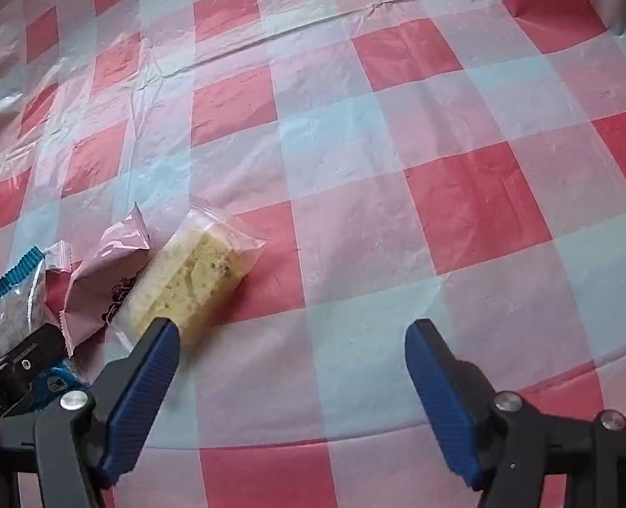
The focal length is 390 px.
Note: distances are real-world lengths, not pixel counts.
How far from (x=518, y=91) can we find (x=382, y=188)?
0.098 m

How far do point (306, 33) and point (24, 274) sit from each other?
0.241 m

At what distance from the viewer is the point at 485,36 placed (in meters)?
0.197

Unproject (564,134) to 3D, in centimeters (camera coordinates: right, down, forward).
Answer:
(13.0, -5.7, 16.2)

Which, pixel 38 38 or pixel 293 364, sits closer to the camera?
pixel 293 364

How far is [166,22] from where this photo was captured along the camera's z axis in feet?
0.906

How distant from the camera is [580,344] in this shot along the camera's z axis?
0.420 ft

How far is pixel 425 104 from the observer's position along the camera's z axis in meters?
0.189

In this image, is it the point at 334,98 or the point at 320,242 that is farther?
the point at 334,98

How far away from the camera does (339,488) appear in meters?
0.132

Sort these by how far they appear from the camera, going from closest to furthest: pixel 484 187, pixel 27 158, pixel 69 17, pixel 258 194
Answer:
pixel 484 187, pixel 258 194, pixel 27 158, pixel 69 17

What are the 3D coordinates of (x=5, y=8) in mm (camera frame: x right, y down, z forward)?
(-390, -304, 301)

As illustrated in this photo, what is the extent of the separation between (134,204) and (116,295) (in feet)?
0.192

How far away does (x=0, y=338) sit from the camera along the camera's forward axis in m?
0.170

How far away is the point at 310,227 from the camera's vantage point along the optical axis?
7.05 inches

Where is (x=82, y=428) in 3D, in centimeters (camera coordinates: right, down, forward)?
(-4.6, 3.7, 6.4)

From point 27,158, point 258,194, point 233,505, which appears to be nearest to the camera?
point 233,505

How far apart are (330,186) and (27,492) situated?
0.260m

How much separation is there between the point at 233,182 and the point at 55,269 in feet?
0.415

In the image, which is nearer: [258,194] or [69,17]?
[258,194]

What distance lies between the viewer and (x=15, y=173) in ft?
0.898

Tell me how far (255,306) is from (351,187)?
0.232 feet

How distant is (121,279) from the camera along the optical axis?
18.2cm
